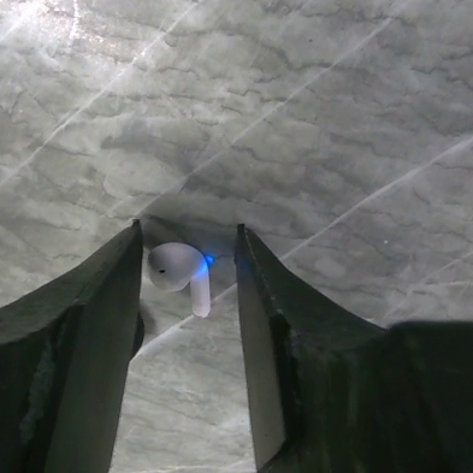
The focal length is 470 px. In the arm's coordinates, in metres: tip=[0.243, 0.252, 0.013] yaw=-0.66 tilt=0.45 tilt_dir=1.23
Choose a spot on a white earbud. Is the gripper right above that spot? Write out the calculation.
White earbud: pixel (175, 267)
Going straight down, the gripper lands at: (188, 234)
Error right in the image ≈ -0.004 m
Error up in the image ≈ -0.009 m
Image right, in the arm's axes = (cos(yaw), sin(yaw)) = (cos(-0.66), sin(-0.66)) = (0.790, -0.613)
Image up, in the arm's axes = (-sin(yaw), cos(yaw)) = (0.613, 0.790)
Move = error right × image right + error up × image up = -0.004 × (0.790, -0.613) + (-0.009) × (0.613, 0.790) = (-0.009, -0.005) m
New position = tip + move = (0.243, 0.252) + (-0.009, -0.005) = (0.234, 0.247) m
Distance to move = √((-0.009)² + (-0.005)²) = 0.010 m
Lined up (within 0.02 m)? 0.010 < 0.02, so yes
